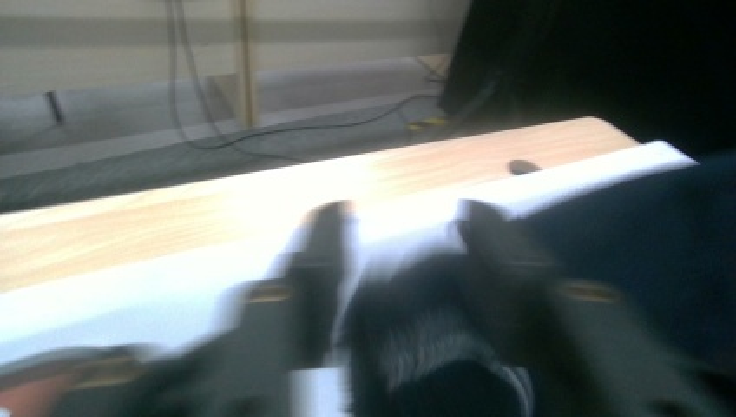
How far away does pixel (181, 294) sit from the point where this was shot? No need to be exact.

10 in

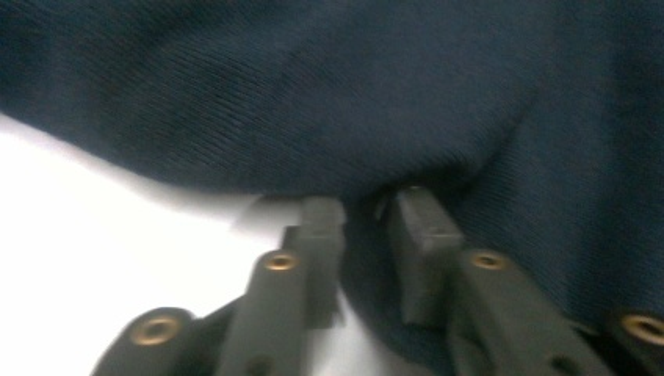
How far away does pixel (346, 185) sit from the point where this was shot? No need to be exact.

4 in

